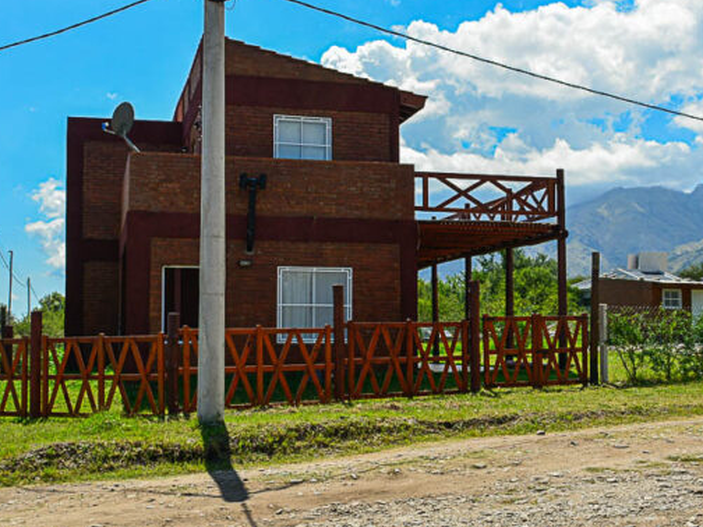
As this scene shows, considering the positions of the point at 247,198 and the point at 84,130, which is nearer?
the point at 247,198

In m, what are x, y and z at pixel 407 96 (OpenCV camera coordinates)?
(1.26, -3.72, 18.71)

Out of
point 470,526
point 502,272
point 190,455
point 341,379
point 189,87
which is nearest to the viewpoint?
point 470,526

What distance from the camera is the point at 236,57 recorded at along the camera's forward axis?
17122 millimetres

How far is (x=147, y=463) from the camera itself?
8.96m

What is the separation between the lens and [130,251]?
15.2 meters

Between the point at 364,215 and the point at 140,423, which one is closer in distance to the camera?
the point at 140,423

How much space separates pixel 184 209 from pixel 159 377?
4.99 m

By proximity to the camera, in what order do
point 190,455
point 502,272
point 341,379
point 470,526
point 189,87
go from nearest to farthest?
1. point 470,526
2. point 190,455
3. point 341,379
4. point 189,87
5. point 502,272

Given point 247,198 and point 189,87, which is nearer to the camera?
point 247,198

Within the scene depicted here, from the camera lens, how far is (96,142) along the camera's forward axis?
21041 mm

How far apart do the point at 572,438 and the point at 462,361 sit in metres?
4.27

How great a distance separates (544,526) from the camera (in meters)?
6.15

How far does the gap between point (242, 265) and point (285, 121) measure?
353 cm

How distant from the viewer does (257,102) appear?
1715cm

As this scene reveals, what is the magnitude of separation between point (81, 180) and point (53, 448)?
43.5ft

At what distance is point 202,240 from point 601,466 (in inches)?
207

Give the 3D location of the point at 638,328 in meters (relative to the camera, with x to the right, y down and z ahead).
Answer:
(5.34, 1.21, 15.67)

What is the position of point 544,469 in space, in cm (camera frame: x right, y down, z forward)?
(189, 202, 821)

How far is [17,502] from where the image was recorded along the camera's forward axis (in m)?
7.48

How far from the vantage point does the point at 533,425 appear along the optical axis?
35.8ft

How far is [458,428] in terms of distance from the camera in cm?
1074

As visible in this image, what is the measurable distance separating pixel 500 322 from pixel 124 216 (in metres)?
7.70
